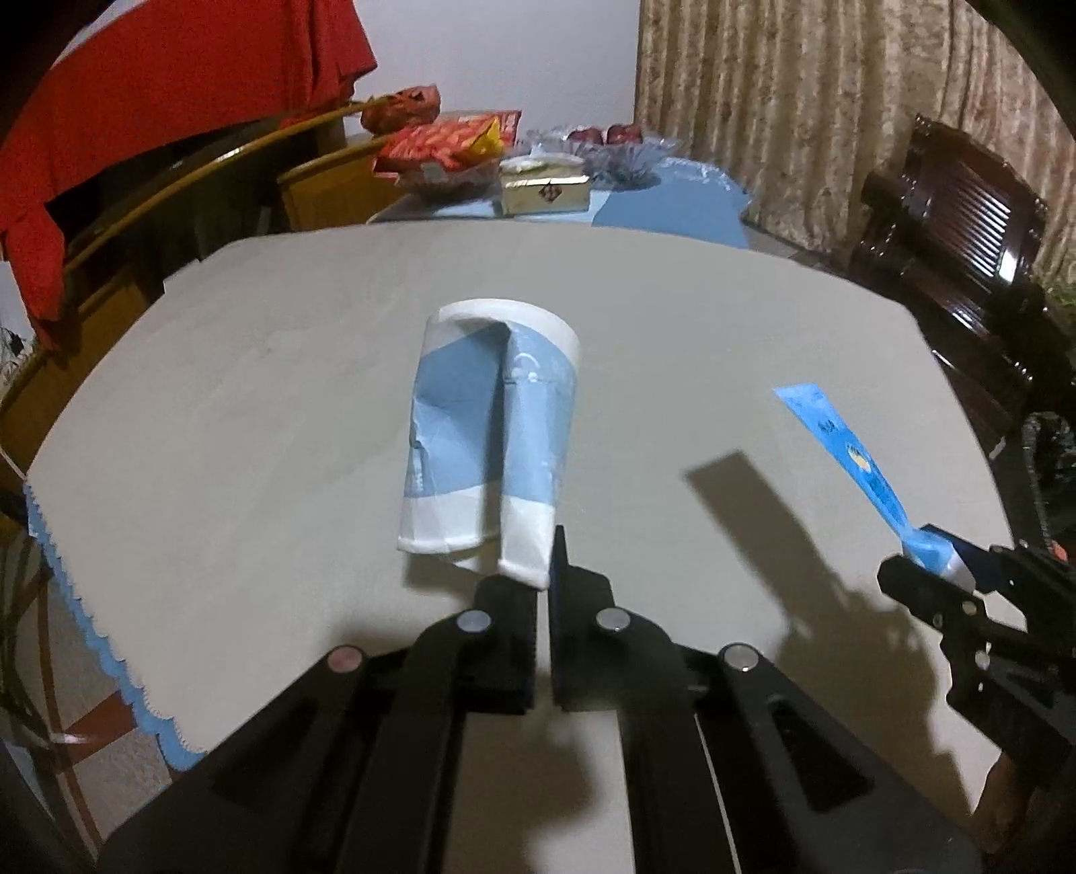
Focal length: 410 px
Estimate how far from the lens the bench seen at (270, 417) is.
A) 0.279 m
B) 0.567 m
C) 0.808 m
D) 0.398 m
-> A) 0.279 m
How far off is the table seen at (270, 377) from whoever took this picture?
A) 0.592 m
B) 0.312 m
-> B) 0.312 m
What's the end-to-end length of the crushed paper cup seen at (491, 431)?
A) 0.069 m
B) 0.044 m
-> A) 0.069 m
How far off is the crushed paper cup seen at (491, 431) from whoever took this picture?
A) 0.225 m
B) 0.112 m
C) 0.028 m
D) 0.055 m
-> B) 0.112 m
